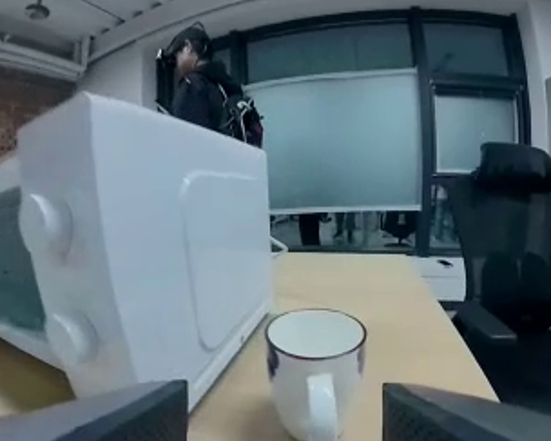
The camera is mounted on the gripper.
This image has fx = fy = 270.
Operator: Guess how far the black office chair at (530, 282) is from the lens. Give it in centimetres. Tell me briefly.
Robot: The black office chair at (530, 282) is at a depth of 77.3 centimetres.
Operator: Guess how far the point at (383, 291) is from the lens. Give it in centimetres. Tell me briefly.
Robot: The point at (383, 291) is at a depth of 53.8 centimetres.
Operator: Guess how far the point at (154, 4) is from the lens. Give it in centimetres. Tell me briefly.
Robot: The point at (154, 4) is at a depth of 230.4 centimetres.
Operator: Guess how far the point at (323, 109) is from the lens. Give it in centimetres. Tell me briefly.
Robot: The point at (323, 109) is at a depth of 250.2 centimetres.
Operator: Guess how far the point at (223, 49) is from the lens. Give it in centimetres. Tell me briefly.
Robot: The point at (223, 49) is at a depth of 273.1 centimetres.
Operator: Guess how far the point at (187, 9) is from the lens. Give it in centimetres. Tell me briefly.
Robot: The point at (187, 9) is at a depth of 227.8 centimetres.
